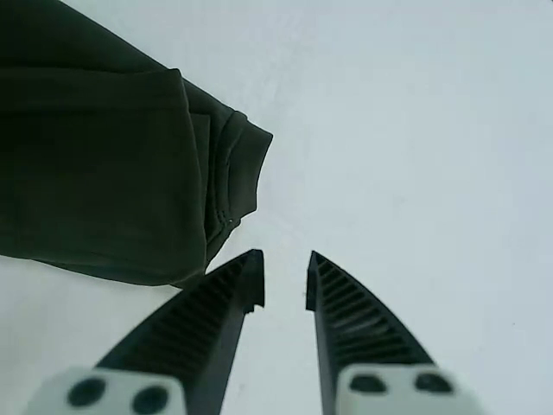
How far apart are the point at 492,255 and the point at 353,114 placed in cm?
16.8

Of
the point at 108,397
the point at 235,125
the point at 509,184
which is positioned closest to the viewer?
the point at 108,397

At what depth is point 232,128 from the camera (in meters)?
0.21

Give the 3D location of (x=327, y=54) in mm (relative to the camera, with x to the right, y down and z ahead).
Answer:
(28, -102, 259)

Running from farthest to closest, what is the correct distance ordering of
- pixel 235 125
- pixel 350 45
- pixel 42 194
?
pixel 350 45, pixel 235 125, pixel 42 194

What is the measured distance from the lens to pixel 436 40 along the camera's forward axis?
300 mm

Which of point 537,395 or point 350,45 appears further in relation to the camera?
point 537,395

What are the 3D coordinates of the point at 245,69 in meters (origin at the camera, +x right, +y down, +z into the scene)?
(-0.024, -0.083, 0.235)

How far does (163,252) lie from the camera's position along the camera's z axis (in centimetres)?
20.0

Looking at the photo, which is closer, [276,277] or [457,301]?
[276,277]

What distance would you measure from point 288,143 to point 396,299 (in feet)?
0.44

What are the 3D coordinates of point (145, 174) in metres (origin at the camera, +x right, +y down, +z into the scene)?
(-0.070, -0.017, 0.195)

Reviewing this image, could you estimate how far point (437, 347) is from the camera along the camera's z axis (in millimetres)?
293

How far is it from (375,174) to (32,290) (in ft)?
0.70

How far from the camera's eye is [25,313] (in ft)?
0.61

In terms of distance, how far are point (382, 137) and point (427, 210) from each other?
0.07m

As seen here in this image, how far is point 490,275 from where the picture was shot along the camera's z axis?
1.044 ft

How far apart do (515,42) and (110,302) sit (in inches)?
14.64

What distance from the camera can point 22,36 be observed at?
181 millimetres

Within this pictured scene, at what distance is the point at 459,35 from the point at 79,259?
311mm

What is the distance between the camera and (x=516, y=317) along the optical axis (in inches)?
12.99

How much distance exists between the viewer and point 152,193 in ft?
0.64

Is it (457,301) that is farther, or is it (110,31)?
(457,301)
